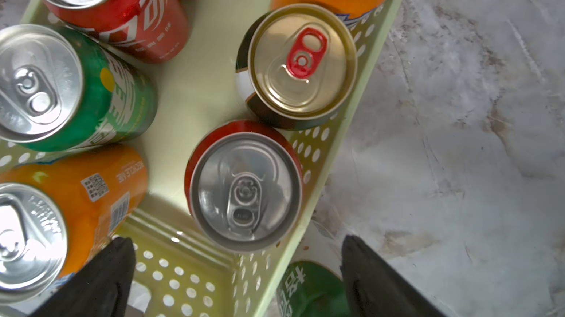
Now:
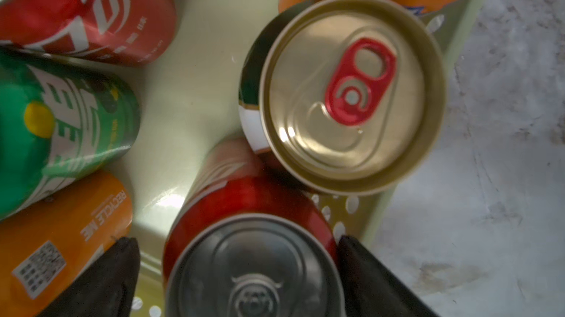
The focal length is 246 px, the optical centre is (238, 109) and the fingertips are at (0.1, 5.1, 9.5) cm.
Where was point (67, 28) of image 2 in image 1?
[127, 23]
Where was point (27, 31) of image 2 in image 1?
[103, 24]
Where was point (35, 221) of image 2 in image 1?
[89, 162]
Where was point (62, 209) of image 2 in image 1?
[103, 159]
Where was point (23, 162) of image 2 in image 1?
[98, 102]
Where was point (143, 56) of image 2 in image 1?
[163, 54]
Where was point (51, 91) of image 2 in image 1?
[112, 64]
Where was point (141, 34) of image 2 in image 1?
[166, 34]
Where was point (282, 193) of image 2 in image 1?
[263, 127]
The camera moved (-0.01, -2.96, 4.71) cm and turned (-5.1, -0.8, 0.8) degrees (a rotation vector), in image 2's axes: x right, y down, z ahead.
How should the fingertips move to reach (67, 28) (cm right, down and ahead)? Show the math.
Same point in image 1: (127, 23)
Lens distortion: small
Corrected for the turn = (127, 23) rotated by (5.1, 0.8, -0.8) degrees = (126, 0)
Parallax in x = 126 − 67 = 59 px
Pixels from centre = 126 − 238 = -112 px
Depth = (focal length × move right − pixels from centre × move ahead) ÷ parallax = (246 × (-0.01) − (-112) × 4.71) ÷ 59 = (-2.46 − (-527.52)) ÷ 59 = 525.06 ÷ 59 = 8.9 cm
Right of the camera = (x − centre x) × depth ÷ focal length = (67 − 238) × 8.9 ÷ 246 = -6.2 cm
Down from the camera = (y − centre y) × depth ÷ focal length = (28 − 109) × 8.9 ÷ 246 = -2.9 cm
Offset = (right, down, depth) − fingertips = (-6.2, -2.9, 8.9) − (0.1, 5.1, 9.5) = (-6.3, -8.0, -0.6) cm
Would closing now pinch that exact spot? no
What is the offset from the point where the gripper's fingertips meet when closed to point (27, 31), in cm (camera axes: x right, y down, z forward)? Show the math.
Same point in image 1: (103, 24)
Lens distortion: small
Corrected for the turn = (103, 24) rotated by (5.1, 0.8, -0.8) degrees = (101, 1)
Parallax in x = 101 − 27 = 74 px
Pixels from centre = 101 − 238 = -137 px
Depth = (focal length × move right − pixels from centre × move ahead) ÷ parallax = (246 × (-0.01) − (-137) × 4.71) ÷ 74 = (-2.46 − (-645.27)) ÷ 74 = 642.81 ÷ 74 = 8.7 cm
Right of the camera ≈ -7.5 cm
Down from the camera ≈ -2.6 cm
Offset = (right, down, depth) − fingertips = (-7.5, -2.6, 8.7) − (0.1, 5.1, 9.5) = (-7.6, -7.7, -0.8) cm
Would closing now pinch that exact spot? no
